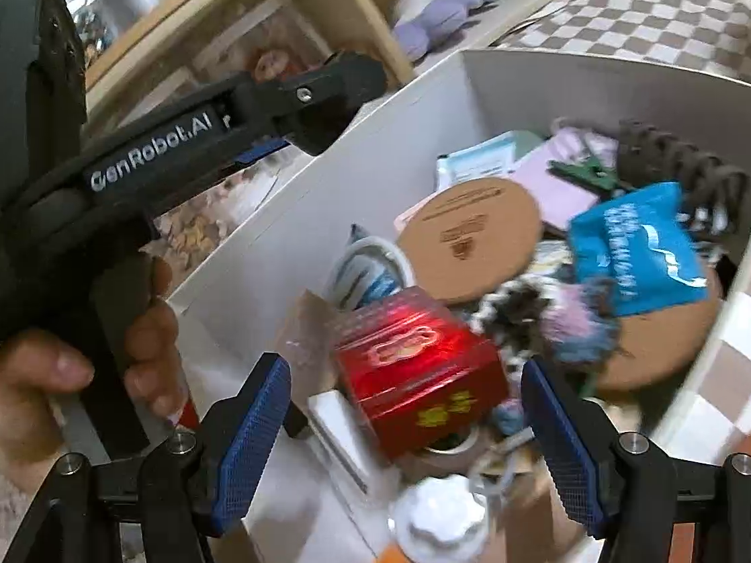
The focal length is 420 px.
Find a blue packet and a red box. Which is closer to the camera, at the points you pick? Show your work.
Blue packet: at (630, 238), depth ~ 18.3 cm
Red box: at (421, 377), depth ~ 14.5 cm
Comparison: 14.5 < 18.3
Closer: red box
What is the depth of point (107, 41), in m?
0.356
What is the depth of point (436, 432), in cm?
14.0
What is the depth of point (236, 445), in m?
0.075
